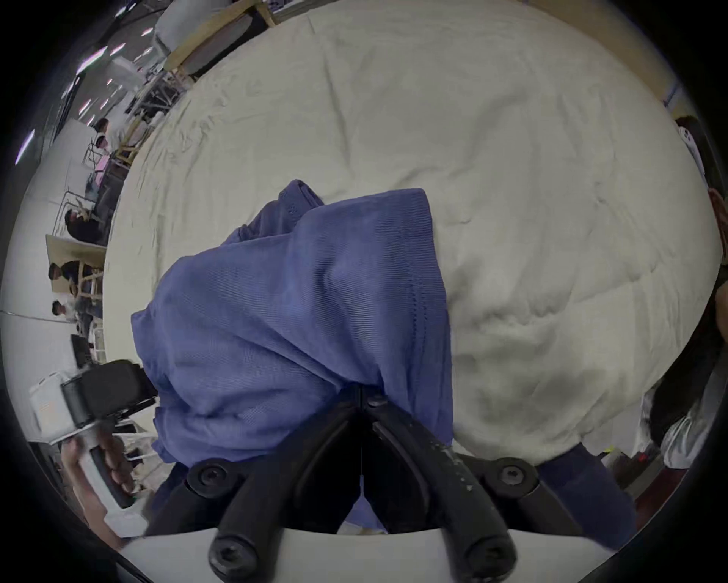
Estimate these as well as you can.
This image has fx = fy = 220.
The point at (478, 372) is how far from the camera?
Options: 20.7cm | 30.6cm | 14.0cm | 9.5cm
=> 9.5cm
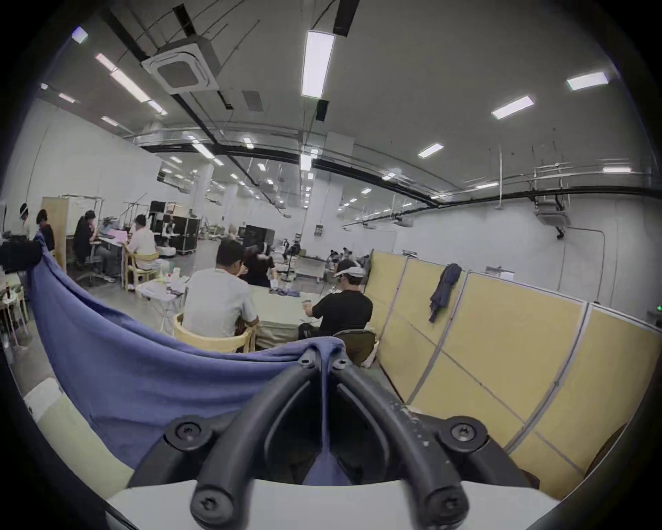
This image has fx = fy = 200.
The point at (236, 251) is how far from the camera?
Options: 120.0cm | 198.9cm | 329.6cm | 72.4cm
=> 120.0cm
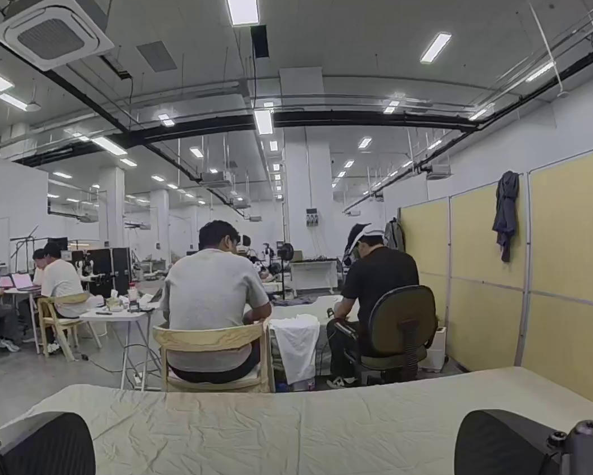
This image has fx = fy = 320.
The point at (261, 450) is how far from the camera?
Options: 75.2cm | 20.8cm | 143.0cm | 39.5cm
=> 75.2cm
